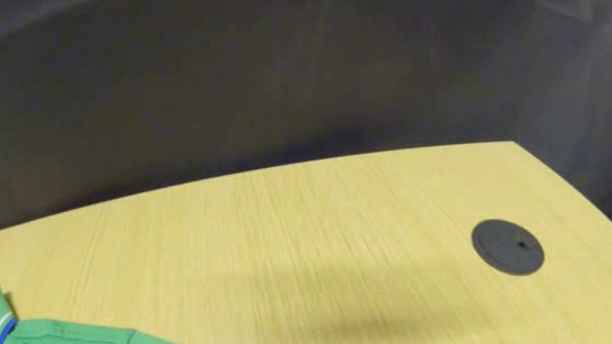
- how far is the round dark plug at pixel (x=509, y=246) from point (x=253, y=199) in real life
- Around 7.6in
- how far is point (x=271, y=128) from the table at pixel (x=403, y=317) in real life
- Around 7.9in
- how far is point (x=319, y=148) from point (x=540, y=261) in real life
- Around 8.4in
- how far is point (x=80, y=30) from point (x=233, y=97) in real life
- Around 5.3in
- Is the round dark plug at pixel (x=509, y=246) located more distant from the camera compared to the table at pixel (x=403, y=317)?
- Yes
- Now determine: point (x=366, y=331) or point (x=319, y=148), which is farther from the camera?
- Point (x=319, y=148)
